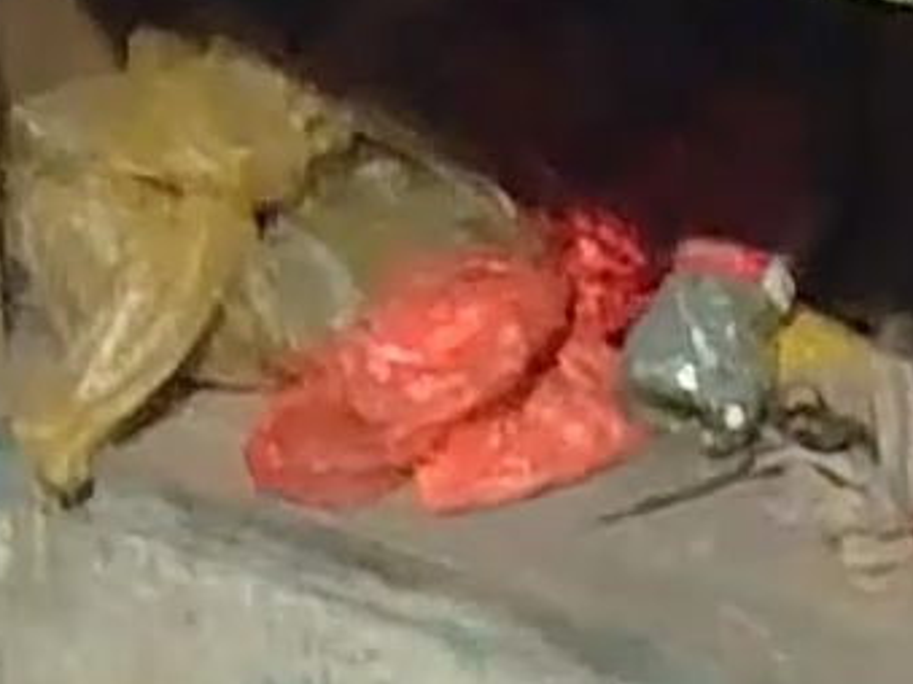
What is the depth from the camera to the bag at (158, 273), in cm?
85.2
